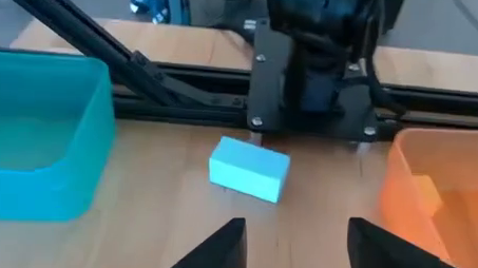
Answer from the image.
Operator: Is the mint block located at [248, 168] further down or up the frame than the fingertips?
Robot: In the frame, the mint block located at [248, 168] appears further up.
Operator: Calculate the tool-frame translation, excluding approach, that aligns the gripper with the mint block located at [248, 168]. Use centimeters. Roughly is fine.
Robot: Move the gripper 3 centimetres to the left and 4 centimetres down.
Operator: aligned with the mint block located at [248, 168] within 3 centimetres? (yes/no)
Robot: No.
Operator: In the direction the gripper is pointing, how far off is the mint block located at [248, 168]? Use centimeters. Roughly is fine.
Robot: 17 centimetres in the pointing direction.
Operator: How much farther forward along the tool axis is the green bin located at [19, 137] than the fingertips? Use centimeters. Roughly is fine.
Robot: Estimated 21 centimetres.
